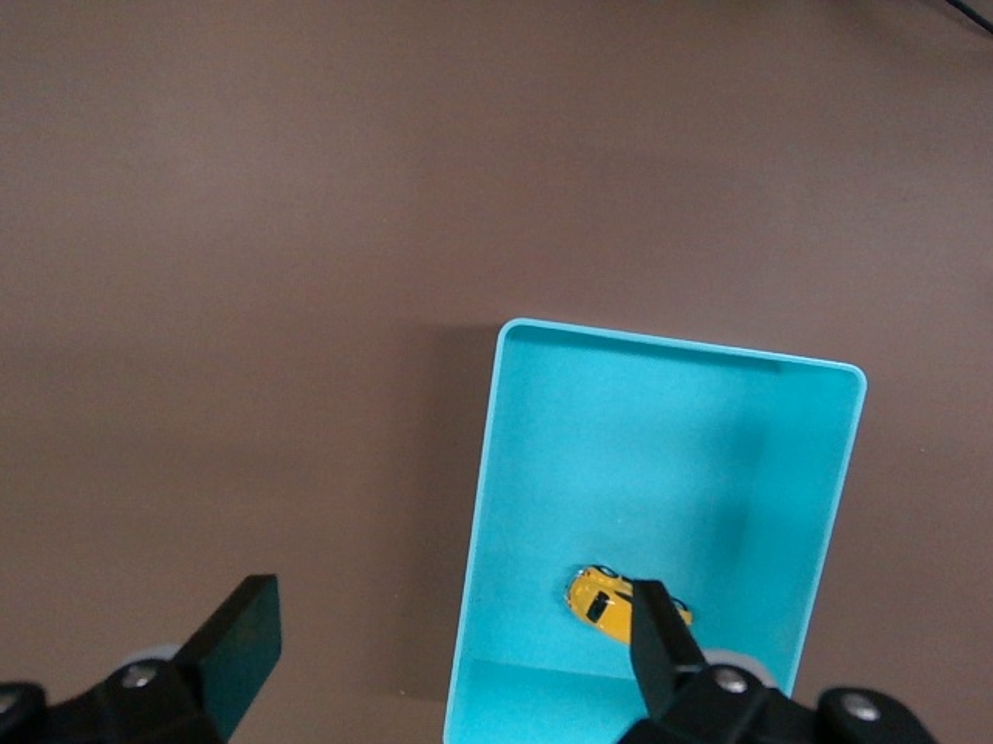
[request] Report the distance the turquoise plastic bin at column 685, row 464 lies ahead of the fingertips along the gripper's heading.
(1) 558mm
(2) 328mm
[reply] 2
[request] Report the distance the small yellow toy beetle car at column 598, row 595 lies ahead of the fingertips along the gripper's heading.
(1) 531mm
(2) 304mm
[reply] 2
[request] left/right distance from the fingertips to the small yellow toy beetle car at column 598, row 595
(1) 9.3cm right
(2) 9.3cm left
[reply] 1
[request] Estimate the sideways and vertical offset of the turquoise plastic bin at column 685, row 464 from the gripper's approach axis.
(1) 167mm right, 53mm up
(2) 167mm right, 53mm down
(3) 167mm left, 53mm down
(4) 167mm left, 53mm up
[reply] 2
